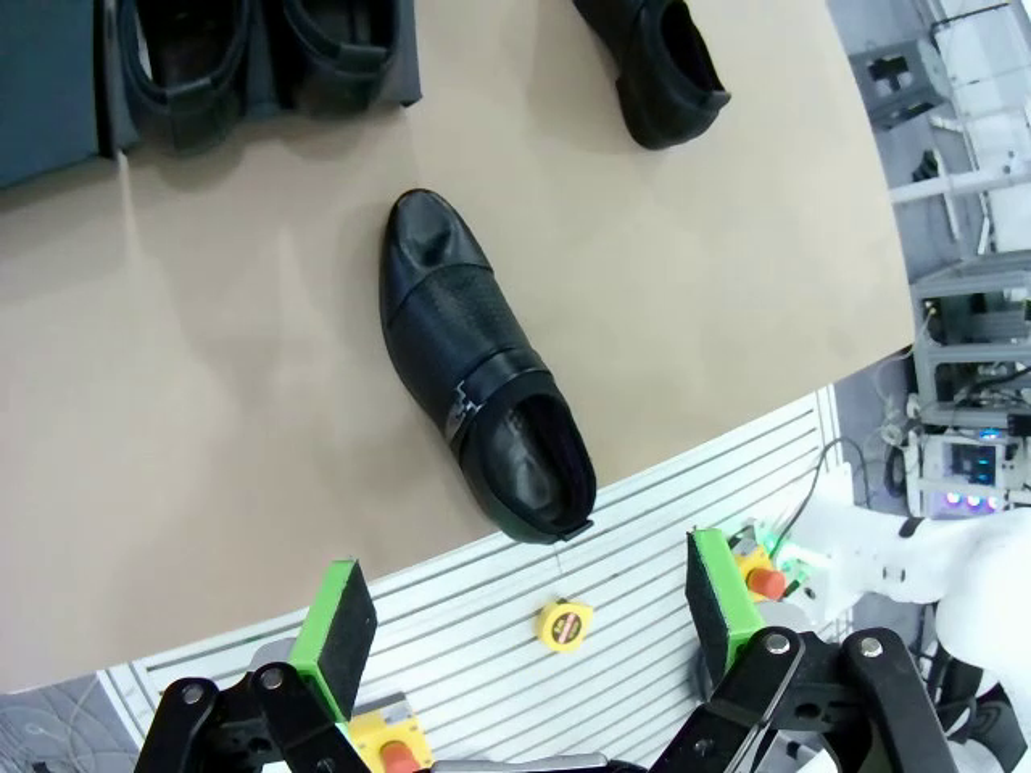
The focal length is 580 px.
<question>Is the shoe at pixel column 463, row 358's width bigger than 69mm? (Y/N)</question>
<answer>Y</answer>
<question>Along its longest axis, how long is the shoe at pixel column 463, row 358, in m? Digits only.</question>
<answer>0.279</answer>
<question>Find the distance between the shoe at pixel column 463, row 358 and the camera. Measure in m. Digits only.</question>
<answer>0.400</answer>
